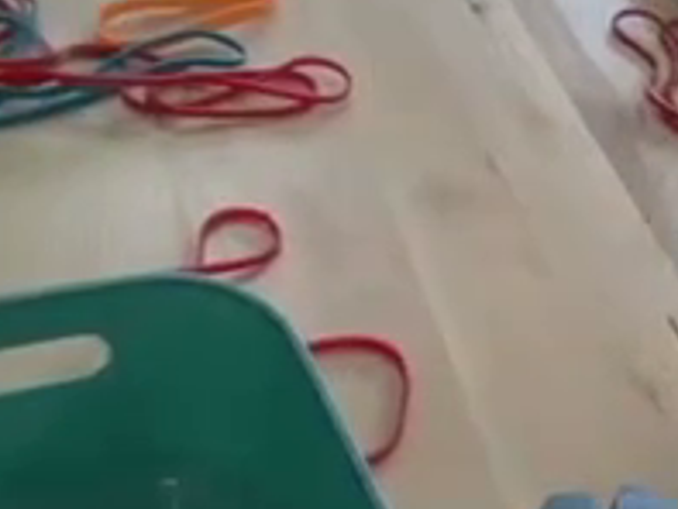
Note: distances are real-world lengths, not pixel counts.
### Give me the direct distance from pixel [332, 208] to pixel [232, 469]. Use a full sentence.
Measured in 3D, the distance from pixel [332, 208] to pixel [232, 469] is 124 millimeters.

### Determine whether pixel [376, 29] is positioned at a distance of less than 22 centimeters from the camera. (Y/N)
N.

